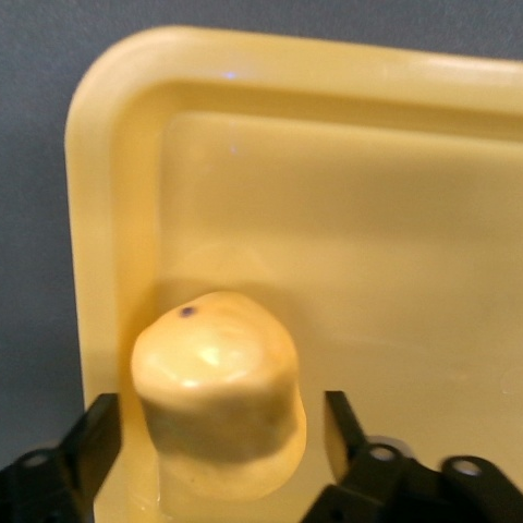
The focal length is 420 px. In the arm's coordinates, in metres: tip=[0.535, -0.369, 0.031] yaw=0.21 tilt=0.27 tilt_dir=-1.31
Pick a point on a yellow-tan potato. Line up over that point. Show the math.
Yellow-tan potato: at (220, 388)
Spot straight below the gripper: (223, 425)
Error right in the image ≈ 0.000 m
Error up in the image ≈ 0.025 m
Image right, in the arm's axes = (cos(yaw), sin(yaw)) = (cos(0.21), sin(0.21)) = (0.978, 0.208)
Image up, in the arm's axes = (-sin(yaw), cos(yaw)) = (-0.208, 0.978)
Move = error right * image right + error up * image up = 0.000 * (0.978, 0.208) + 0.025 * (-0.208, 0.978) = (-0.005, 0.024) m
Target = tip + move = (0.535, -0.369) + (-0.005, 0.024) = (0.530, -0.345) m
Distance to move = sqrt((-0.005)^2 + 0.024^2) = 0.025 m
Lined up before moving (within 0.02 m)? 0.025 >= 0.02, so no
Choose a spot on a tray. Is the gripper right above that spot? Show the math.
Tray: at (422, 218)
Spot straight below the gripper: (223, 425)
Error right in the image ≈ 0.083 m
Error up in the image ≈ 0.071 m
Image right, in the arm's axes = (cos(yaw), sin(yaw)) = (cos(0.21), sin(0.21)) = (0.978, 0.208)
Image up, in the arm's axes = (-sin(yaw), cos(yaw)) = (-0.208, 0.978)
Move = error right * image right + error up * image up = 0.083 * (0.978, 0.208) + 0.071 * (-0.208, 0.978) = (0.066, 0.087) m
Target = tip + move = (0.535, -0.369) + (0.066, 0.087) = (0.601, -0.282) m
Distance to move = sqrt(0.066^2 + 0.087^2) = 0.109 m
Lined up (within 0.02 m)? 0.109 >= 0.02, so no
